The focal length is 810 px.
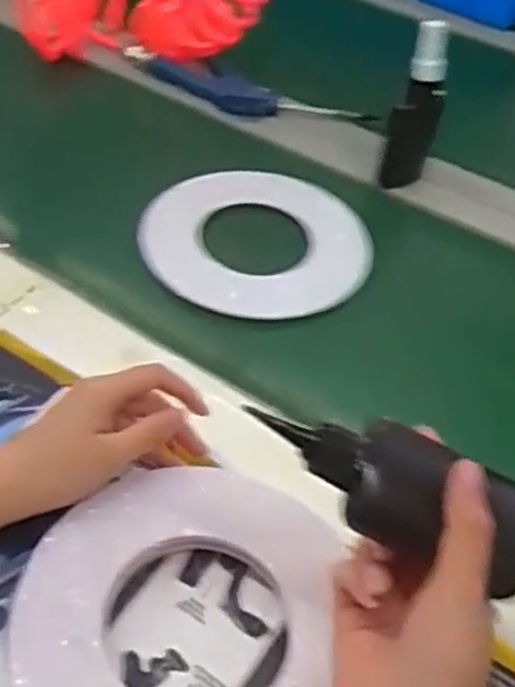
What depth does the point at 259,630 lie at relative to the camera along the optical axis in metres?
0.48

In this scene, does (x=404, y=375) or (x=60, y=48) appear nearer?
(x=404, y=375)

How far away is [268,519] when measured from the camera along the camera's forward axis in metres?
0.48

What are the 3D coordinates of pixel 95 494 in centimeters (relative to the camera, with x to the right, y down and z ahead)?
(-9.8, 9.1, 48.9)

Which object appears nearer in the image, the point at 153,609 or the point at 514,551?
the point at 514,551

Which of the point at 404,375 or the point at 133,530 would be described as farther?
the point at 404,375

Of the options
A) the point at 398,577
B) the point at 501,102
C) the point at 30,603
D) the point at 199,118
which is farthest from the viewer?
the point at 501,102

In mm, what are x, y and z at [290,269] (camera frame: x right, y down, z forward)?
(27, -63, 693)

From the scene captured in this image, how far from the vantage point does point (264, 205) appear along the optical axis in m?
0.76

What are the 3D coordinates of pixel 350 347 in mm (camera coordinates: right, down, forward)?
(74, 3, 664)

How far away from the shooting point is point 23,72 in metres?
0.91

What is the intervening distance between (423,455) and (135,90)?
63.8cm

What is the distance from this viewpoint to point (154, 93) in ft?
2.89

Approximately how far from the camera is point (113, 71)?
0.91m

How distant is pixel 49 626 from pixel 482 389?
39.9 centimetres

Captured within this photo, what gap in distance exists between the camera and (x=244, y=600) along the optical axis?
1.598ft

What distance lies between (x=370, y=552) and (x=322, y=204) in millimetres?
430

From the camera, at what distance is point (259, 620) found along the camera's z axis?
18.93 inches

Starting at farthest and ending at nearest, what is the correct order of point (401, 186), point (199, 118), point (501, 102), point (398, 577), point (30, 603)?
point (501, 102), point (199, 118), point (401, 186), point (30, 603), point (398, 577)

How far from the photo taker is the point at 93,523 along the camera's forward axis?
0.47 metres

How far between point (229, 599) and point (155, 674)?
0.06 metres

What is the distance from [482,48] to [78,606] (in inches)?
33.04

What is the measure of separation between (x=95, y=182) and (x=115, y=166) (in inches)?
1.14
